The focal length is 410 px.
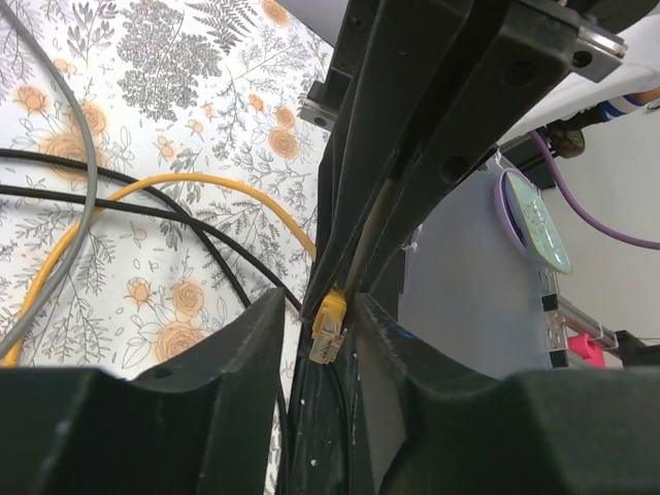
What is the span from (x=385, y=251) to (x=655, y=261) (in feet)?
6.86

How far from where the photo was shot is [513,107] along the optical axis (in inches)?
4.47

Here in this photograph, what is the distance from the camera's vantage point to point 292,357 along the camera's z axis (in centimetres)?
37.6

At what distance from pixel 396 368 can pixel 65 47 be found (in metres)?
0.41

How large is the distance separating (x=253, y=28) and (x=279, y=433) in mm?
531

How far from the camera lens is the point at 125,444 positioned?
30mm

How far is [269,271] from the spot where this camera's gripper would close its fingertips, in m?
0.23

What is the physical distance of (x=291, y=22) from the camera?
563mm

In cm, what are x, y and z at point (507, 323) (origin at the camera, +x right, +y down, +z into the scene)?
(30.1, 11.7, 65.1)

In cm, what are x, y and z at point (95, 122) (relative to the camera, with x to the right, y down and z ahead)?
(-19.2, -10.9, 33.9)

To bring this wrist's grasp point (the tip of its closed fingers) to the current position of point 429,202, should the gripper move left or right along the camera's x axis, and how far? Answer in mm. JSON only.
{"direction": "right", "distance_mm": 37}

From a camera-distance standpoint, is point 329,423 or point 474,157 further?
point 329,423

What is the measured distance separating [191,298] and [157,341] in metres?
0.04

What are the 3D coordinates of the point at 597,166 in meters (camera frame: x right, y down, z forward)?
(1.386, -0.426, 2.010)

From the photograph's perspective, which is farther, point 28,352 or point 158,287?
point 158,287

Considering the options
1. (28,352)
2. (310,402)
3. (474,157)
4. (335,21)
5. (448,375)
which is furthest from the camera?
(335,21)

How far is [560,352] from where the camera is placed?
70.7cm

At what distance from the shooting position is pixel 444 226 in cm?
63.0

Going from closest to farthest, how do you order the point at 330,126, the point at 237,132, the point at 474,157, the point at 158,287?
the point at 474,157 → the point at 330,126 → the point at 158,287 → the point at 237,132

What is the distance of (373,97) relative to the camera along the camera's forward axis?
0.12 meters

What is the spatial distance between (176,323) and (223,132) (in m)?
0.21

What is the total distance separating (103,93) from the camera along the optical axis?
353 millimetres

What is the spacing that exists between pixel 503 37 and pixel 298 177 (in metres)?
0.37

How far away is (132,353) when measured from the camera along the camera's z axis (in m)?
0.30

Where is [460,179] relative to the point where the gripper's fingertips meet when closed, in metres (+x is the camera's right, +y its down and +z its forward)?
(0.047, -0.041, -0.017)

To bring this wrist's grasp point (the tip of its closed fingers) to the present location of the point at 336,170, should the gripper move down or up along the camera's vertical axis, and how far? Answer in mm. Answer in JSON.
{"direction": "up", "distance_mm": 51}

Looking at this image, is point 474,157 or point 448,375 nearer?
point 448,375
